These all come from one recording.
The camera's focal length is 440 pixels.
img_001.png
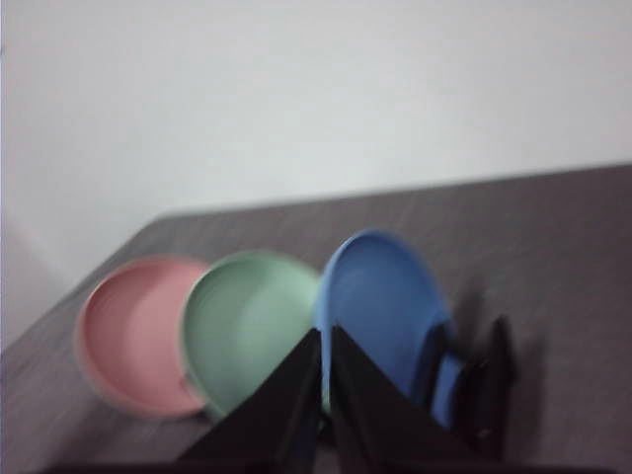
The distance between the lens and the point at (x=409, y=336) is 42.0 centimetres.
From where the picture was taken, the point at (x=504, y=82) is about 64.3 centimetres away.
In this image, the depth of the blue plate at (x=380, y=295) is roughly 39.8 centimetres.
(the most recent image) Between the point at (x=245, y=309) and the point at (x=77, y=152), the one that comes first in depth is the point at (x=245, y=309).
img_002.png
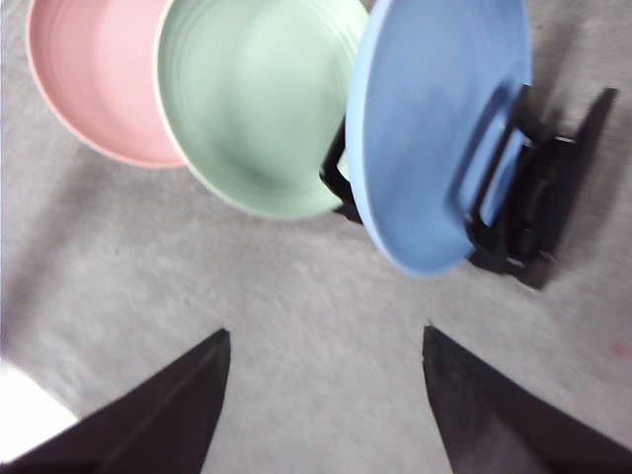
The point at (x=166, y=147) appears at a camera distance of 41.9 centimetres.
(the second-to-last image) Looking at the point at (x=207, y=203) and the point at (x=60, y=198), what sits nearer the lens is the point at (x=207, y=203).
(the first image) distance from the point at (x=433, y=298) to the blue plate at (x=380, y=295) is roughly 7.3 centimetres
